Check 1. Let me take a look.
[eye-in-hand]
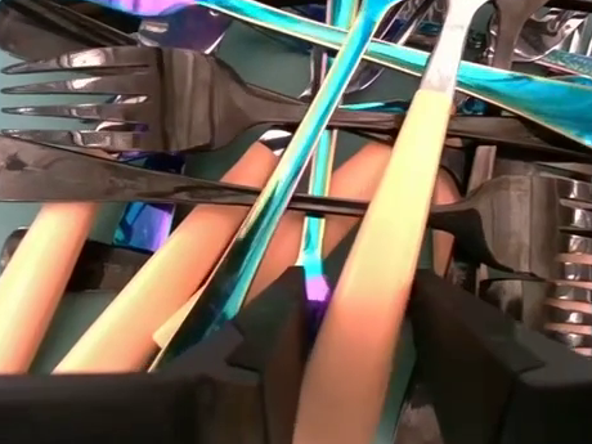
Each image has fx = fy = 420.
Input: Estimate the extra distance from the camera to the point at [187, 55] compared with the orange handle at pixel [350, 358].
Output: roughly 0.027 m
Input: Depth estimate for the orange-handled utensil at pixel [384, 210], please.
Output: roughly 0.093 m
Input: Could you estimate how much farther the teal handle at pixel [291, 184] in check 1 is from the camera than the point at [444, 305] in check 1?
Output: roughly 0.025 m
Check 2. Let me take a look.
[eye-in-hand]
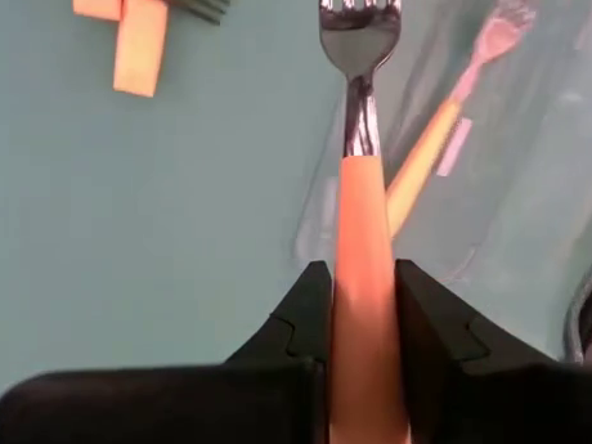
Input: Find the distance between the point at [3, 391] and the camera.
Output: roughly 0.036 m
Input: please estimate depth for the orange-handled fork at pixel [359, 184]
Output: roughly 0.103 m
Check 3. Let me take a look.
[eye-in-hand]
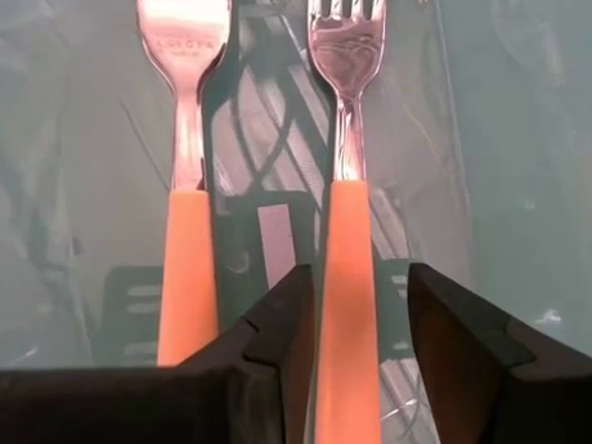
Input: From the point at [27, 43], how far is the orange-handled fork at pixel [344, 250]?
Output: roughly 0.111 m
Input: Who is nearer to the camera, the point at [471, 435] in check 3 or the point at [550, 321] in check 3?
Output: the point at [471, 435] in check 3
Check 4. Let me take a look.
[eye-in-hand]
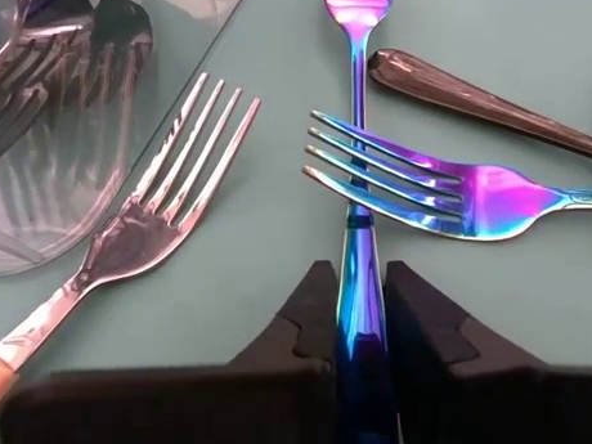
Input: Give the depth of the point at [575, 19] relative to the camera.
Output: roughly 0.122 m
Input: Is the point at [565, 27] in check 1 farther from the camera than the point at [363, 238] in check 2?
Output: yes
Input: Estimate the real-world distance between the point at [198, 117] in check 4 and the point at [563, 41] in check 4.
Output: roughly 0.108 m
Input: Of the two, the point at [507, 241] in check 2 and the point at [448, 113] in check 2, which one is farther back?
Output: the point at [507, 241] in check 2
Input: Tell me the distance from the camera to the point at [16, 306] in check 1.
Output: roughly 0.109 m
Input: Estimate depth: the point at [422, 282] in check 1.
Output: roughly 0.094 m
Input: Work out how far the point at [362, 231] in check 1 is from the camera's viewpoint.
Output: roughly 0.094 m
